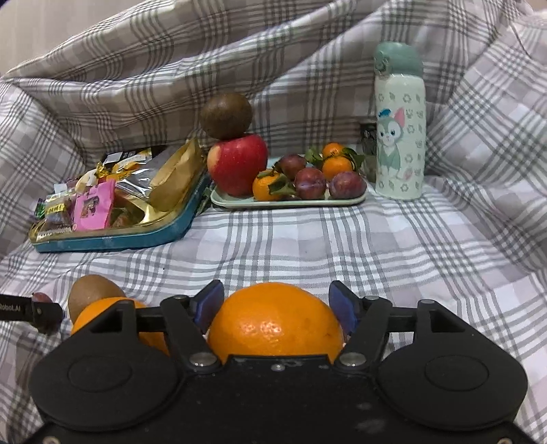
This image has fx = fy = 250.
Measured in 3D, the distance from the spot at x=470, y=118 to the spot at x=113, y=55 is 53.5 centimetres.
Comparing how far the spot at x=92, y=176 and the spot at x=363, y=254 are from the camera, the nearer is the spot at x=363, y=254.
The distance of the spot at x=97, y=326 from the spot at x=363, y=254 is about 20.8 centimetres.
